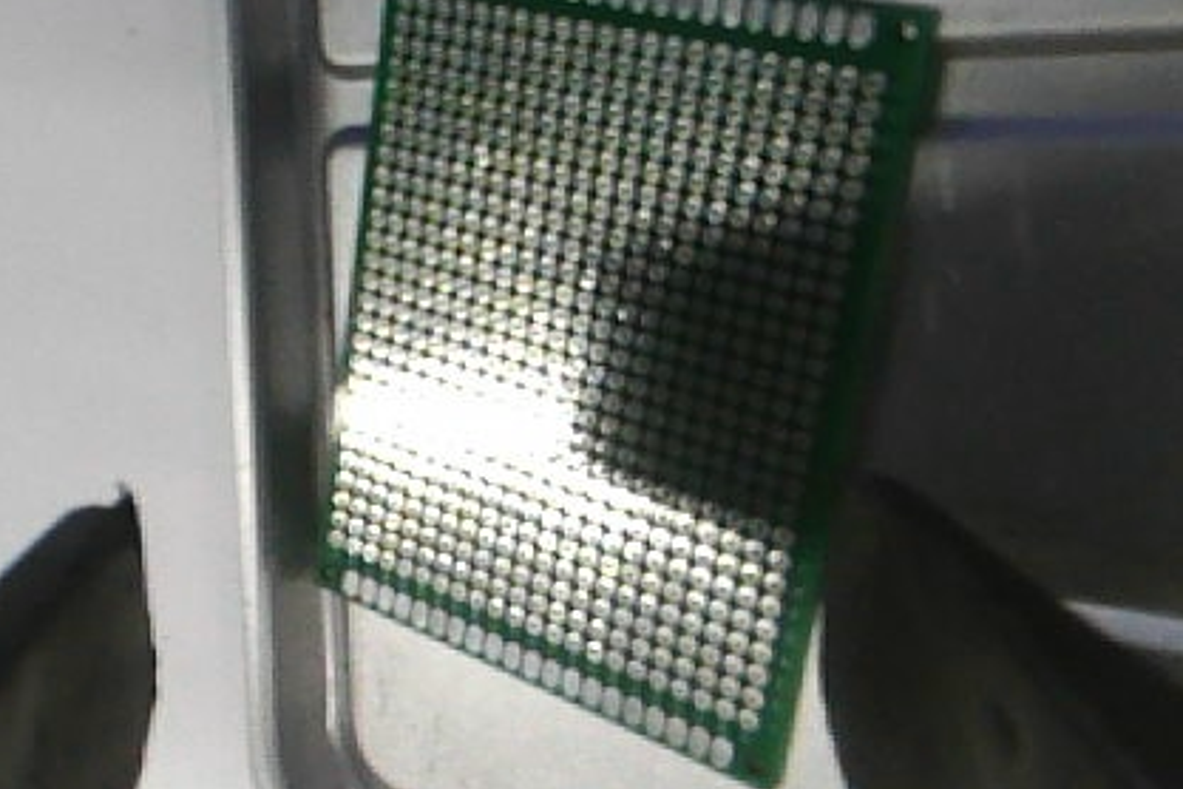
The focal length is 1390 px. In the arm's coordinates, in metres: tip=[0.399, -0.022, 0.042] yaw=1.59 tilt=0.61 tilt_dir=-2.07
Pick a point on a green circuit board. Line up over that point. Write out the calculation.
Green circuit board: at (639, 174)
Going straight down, the gripper lands at: (661, 497)
Gap right in the image ≈ -0.001 m
Gap up in the image ≈ 0.033 m
Image right, in the arm's axes = (cos(yaw), sin(yaw)) = (cos(1.59), sin(1.59)) = (-0.019, 1.000)
Image up, in the arm's axes = (-sin(yaw), cos(yaw)) = (-1.000, -0.019)
Move = gap right × image right + gap up × image up = -0.001 × (-0.019, 1.000) + 0.033 × (-1.000, -0.019) = (-0.033, -0.002) m
Goal = tip + move = (0.399, -0.022) + (-0.033, -0.002) = (0.366, -0.024) m
Length of the move = √((-0.033)² + (-0.002)²) = 0.033 m
Lined up before moving (within 0.02 m)? 0.033 ≥ 0.02, so no
